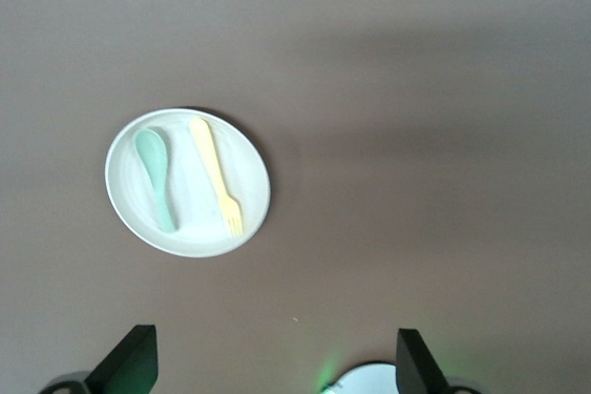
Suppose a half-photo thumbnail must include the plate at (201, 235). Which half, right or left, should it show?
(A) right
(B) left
(B) left
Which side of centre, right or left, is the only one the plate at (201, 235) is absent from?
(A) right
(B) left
(A) right
